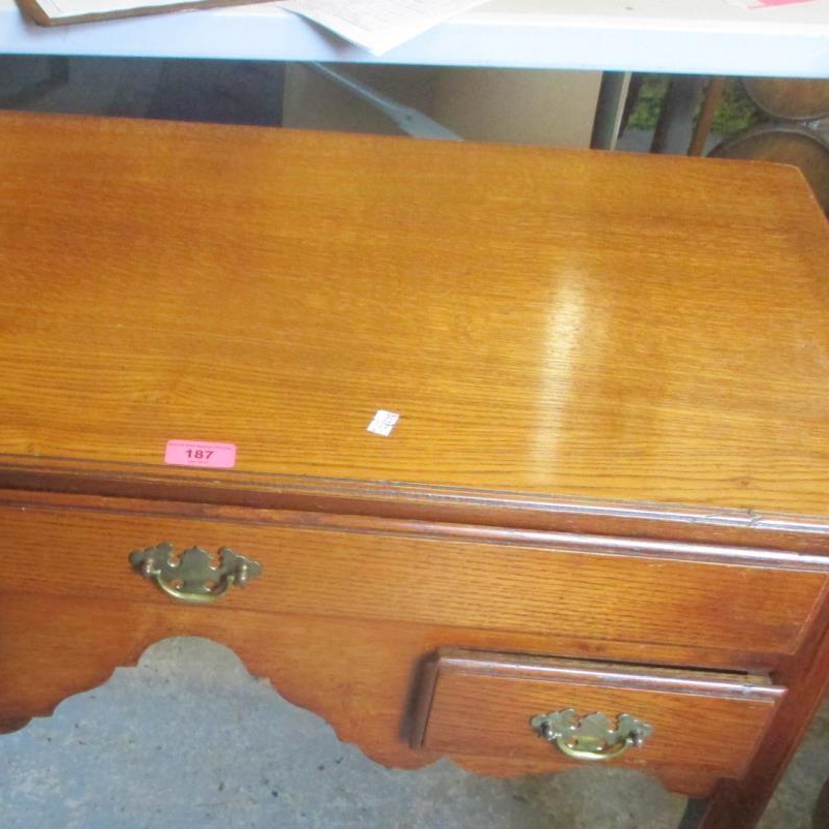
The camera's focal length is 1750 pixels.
How far does the camera sit from the small wooden table near (236, 456)? I need it in centimetres. Just the number.
95.7
Q: distance between the small wooden table near (236, 456) and the drawer front panel near (262, 535)? I need it in centimetres. Just the number.
5.3
Depth of point (321, 569) from the viewer? I need it in centimetres. Just the number.
99.7
What's the range from the camera to the brass drawer handle near (193, 571)? I need it in centimetres. Just the number.
100.5
How far apart, point to point, are point (297, 357) and the brass drawer handle near (193, 571)? I need it in centimetres. Just the number.
14.2
Point (728, 200) — depth? I need it in centimetres. Just the number.
119.0
what depth is the drawer front panel near (262, 535) at
I need it in centimetres. Just the number.
98.5
Depth reading at point (557, 33)? I need it in centimetres. Just the number.
142.2
